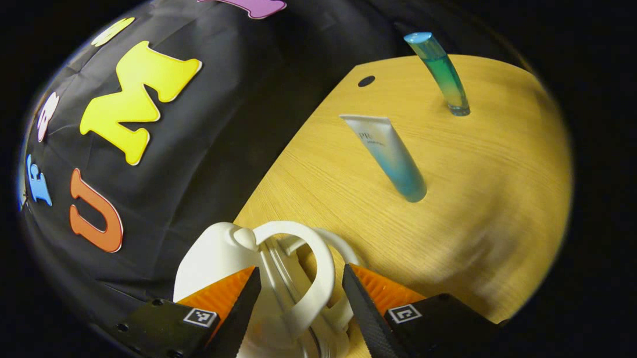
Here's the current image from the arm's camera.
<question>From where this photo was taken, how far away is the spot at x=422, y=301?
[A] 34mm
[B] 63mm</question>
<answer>[B] 63mm</answer>
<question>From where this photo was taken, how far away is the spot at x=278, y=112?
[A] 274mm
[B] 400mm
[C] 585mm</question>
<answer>[B] 400mm</answer>
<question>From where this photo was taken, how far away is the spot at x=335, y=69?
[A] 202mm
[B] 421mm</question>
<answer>[B] 421mm</answer>
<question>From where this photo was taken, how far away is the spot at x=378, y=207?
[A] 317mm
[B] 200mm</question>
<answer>[B] 200mm</answer>
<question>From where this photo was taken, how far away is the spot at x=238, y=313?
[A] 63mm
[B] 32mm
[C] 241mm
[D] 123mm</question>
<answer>[A] 63mm</answer>
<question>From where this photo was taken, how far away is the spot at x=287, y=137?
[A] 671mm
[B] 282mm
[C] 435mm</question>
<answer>[C] 435mm</answer>
